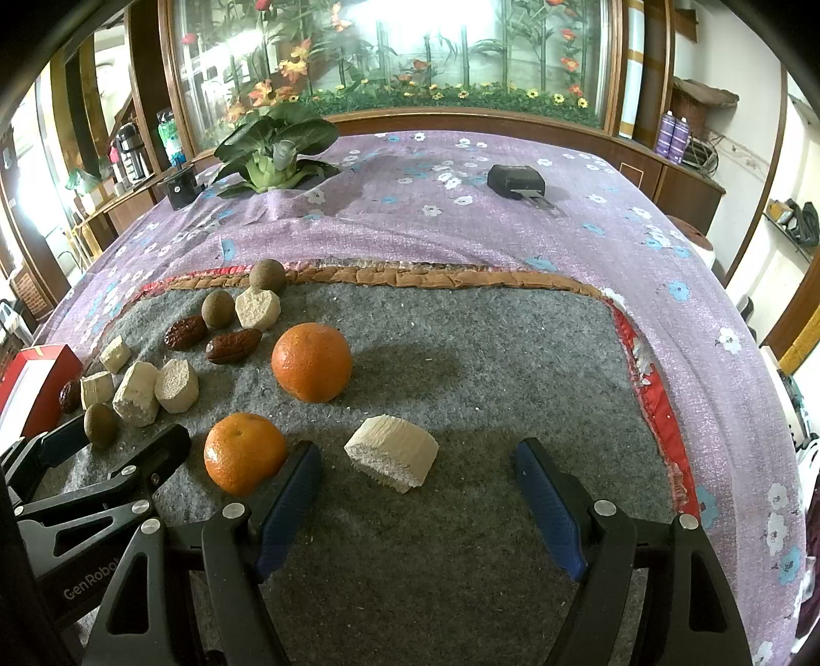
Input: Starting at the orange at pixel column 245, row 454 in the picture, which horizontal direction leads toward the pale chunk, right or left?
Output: right
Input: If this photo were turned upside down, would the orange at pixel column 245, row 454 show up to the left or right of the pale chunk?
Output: right
